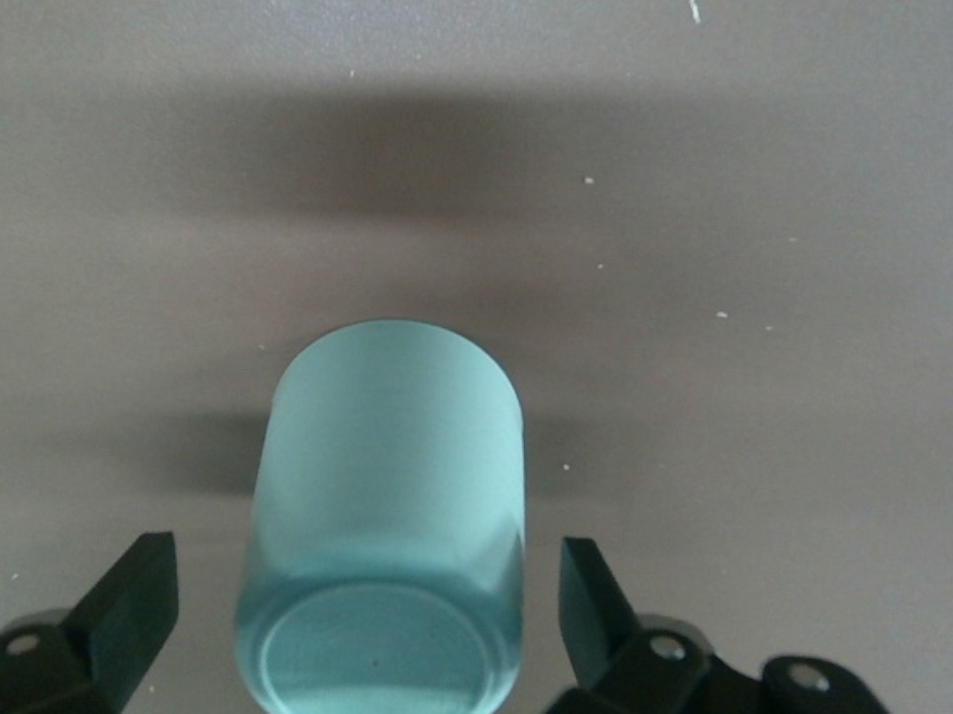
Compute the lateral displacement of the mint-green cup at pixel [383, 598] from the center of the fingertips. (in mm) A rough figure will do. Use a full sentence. The side offset from the fingertips to the mint-green cup works out to 4 millimeters to the right.
